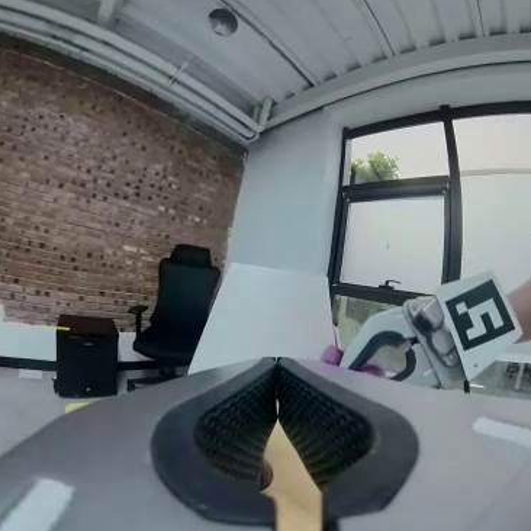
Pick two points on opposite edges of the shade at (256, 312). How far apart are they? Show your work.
Physical span ≈ 15.3 cm
Opposite edges: (210, 318), (329, 305)
Apparent span = √((329 - 210)² + (318 - 305)²) = 120 px
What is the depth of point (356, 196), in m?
1.778
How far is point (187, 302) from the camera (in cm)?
166.6
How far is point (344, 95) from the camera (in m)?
1.664
